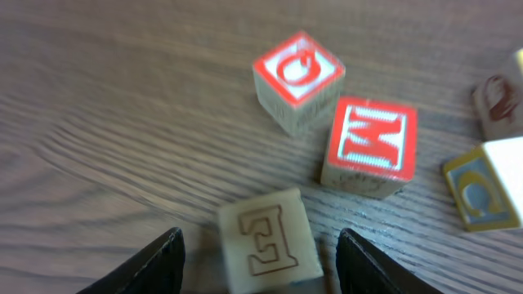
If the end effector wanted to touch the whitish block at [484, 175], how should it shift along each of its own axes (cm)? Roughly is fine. 8 cm right / 2 cm up / 1 cm forward
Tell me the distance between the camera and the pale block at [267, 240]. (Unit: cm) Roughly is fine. about 9 cm
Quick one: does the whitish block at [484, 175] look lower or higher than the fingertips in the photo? higher
